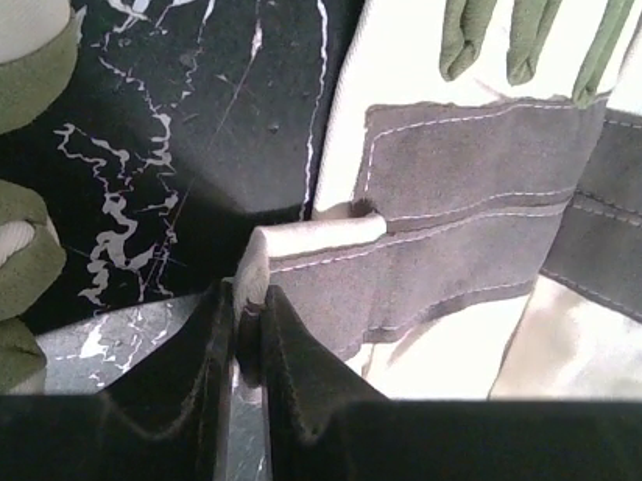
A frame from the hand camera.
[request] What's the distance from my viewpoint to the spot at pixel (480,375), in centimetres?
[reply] It's about 26.5 cm away.
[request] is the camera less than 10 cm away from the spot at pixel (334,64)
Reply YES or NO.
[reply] NO
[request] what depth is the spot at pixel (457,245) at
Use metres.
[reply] 0.204 m, roughly.
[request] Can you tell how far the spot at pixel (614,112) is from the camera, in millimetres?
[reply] Looks like 241 mm.
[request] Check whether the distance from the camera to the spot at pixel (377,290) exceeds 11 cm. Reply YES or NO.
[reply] YES
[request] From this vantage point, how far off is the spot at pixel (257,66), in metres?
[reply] Approximately 0.131 m.
